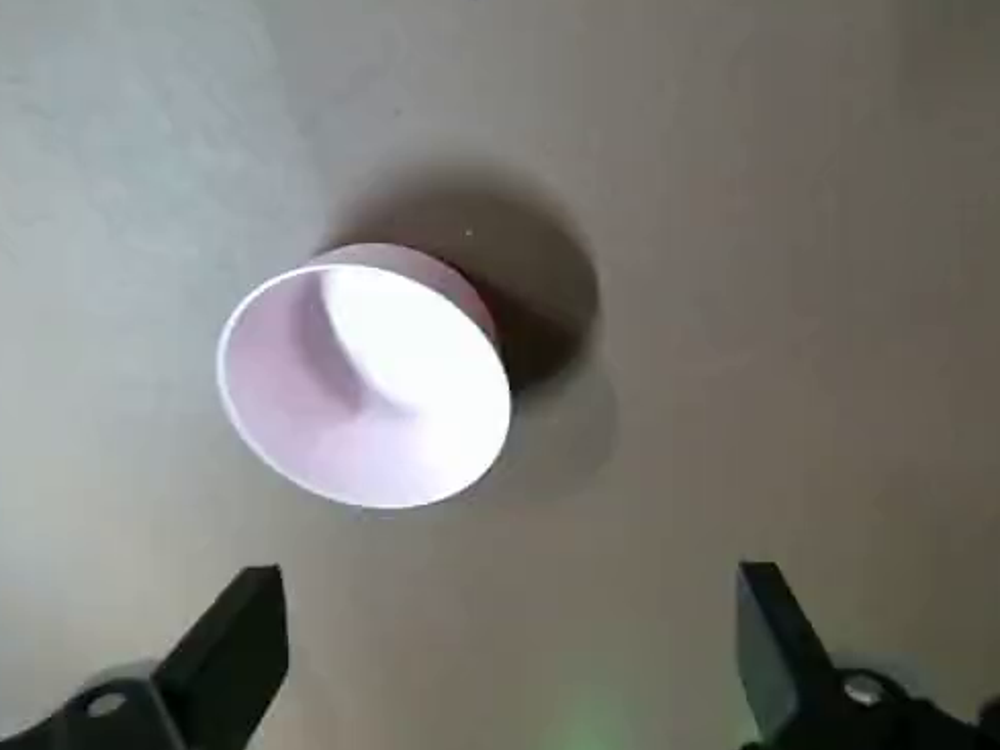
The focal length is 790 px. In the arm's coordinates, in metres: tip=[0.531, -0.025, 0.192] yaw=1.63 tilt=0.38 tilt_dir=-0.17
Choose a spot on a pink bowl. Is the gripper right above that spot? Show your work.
Pink bowl: pixel (360, 372)
Where the gripper would land: (582, 212)
Offset right in the image ≈ -0.103 m
Offset up in the image ≈ -0.084 m
Image right, in the arm's axes = (cos(yaw), sin(yaw)) = (cos(1.63), sin(1.63)) = (-0.059, 0.998)
Image up, in the arm's axes = (-sin(yaw), cos(yaw)) = (-0.998, -0.059)
Move = offset right × image right + offset up × image up = -0.103 × (-0.059, 0.998) + (-0.084) × (-0.998, -0.059) = (0.090, -0.098) m
Goal = tip + move = (0.531, -0.025) + (0.090, -0.098) = (0.621, -0.123) m
Length of the move = √(0.090² + (-0.098)²) = 0.133 m
Lined up (within 0.02 m)? 0.133 ≥ 0.02, so no
